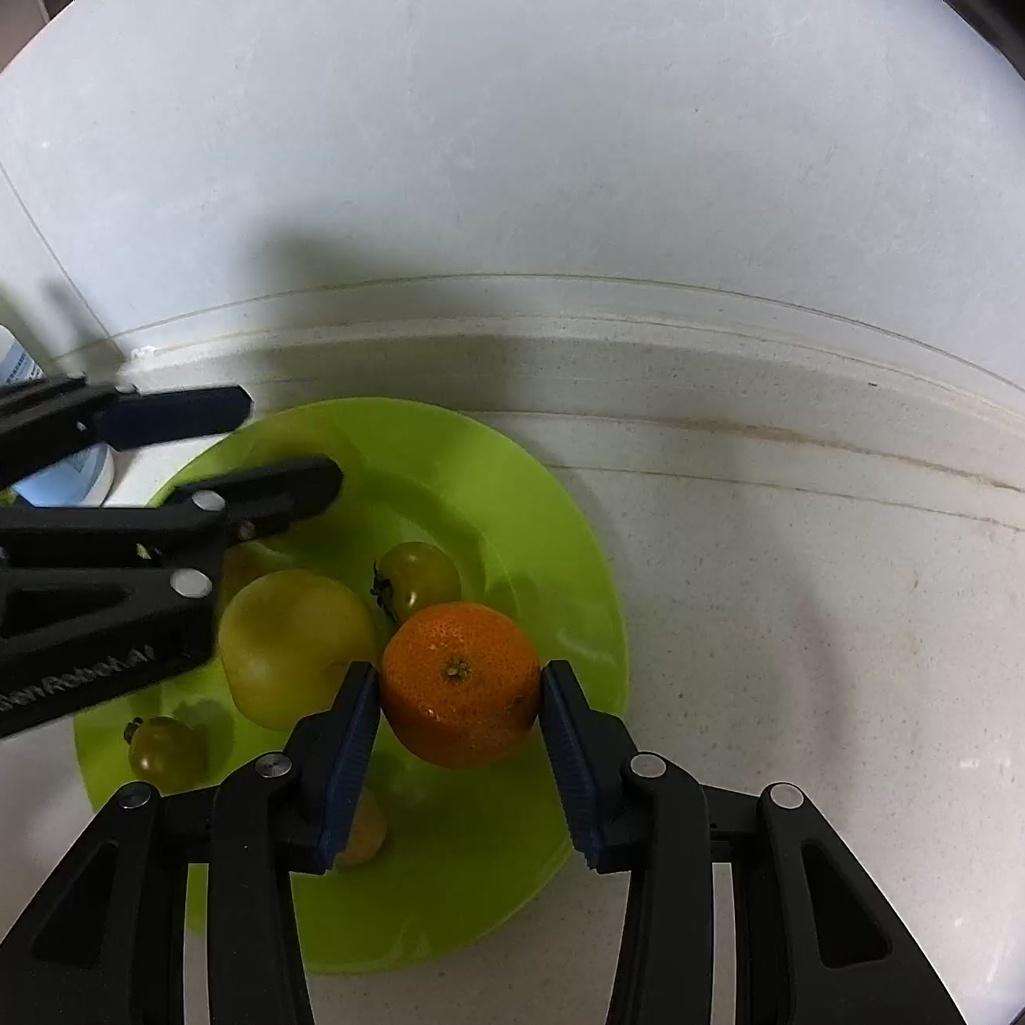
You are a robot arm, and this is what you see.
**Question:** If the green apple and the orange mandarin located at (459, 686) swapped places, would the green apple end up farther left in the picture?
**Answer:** no

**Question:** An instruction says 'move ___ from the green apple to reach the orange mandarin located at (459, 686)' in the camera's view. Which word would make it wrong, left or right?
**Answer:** left

